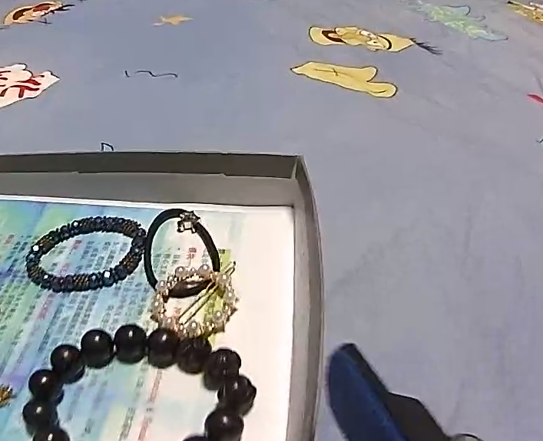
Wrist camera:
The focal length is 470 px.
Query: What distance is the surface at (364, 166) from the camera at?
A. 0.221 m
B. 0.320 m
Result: B
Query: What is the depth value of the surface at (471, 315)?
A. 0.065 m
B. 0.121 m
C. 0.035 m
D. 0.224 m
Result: D
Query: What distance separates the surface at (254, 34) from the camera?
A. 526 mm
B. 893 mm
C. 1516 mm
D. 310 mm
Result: A
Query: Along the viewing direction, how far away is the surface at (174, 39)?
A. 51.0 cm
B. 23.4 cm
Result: A
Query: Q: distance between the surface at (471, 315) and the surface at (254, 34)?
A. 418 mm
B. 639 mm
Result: A
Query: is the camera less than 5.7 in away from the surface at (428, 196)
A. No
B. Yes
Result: A
